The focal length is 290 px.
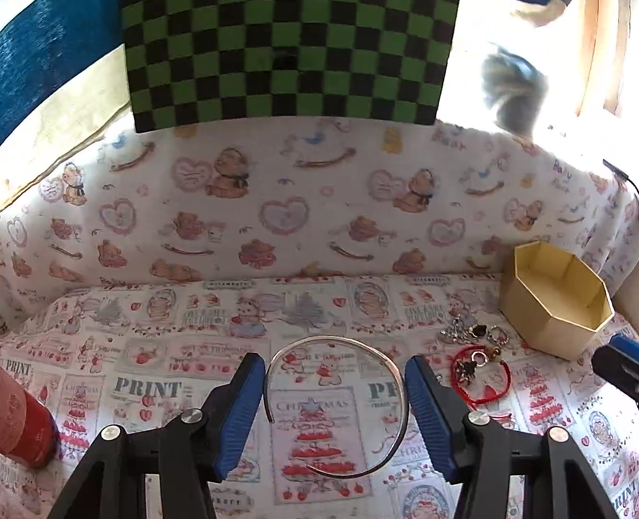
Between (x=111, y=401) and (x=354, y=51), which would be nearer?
(x=354, y=51)

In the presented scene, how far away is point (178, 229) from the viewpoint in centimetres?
20.1

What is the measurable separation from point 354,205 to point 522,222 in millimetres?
170

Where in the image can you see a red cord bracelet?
(477, 390)

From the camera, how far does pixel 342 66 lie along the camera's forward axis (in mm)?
124

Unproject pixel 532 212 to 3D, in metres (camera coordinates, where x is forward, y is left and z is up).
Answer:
(0.223, -0.201, 0.050)

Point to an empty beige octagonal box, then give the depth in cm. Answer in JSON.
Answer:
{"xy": [558, 319], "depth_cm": 16.7}

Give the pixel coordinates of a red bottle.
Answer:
[5,419]

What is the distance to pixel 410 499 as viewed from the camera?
115mm

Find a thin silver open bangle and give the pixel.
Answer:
(334, 339)

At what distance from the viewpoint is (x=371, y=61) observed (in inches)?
4.82

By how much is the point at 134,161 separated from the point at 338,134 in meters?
0.137

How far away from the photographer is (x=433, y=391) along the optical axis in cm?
8.2

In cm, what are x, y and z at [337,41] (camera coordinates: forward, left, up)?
(11.4, -0.8, 10.8)

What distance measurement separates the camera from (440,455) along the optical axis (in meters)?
0.064

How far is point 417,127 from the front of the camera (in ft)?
0.555

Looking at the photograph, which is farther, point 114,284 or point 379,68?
point 114,284

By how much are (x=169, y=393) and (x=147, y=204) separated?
0.131 m

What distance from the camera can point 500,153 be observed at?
183 millimetres

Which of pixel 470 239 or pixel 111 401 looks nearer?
pixel 111 401

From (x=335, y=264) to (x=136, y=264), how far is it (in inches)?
6.85
